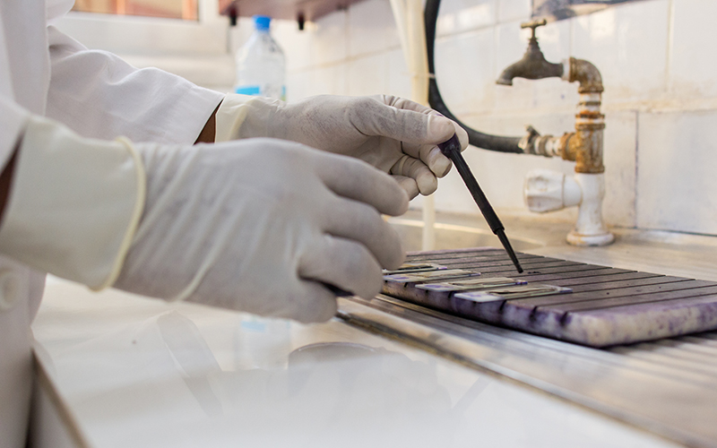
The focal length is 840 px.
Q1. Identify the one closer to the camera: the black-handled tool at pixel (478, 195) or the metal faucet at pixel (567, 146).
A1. The black-handled tool

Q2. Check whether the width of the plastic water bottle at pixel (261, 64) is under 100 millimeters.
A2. Yes

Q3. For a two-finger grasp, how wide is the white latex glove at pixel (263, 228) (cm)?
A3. 9.2 centimeters

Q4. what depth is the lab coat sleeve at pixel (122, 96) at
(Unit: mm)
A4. 651 millimeters

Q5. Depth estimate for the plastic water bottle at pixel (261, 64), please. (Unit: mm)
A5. 1356 millimeters

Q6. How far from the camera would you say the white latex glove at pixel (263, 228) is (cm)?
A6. 43.7 centimeters

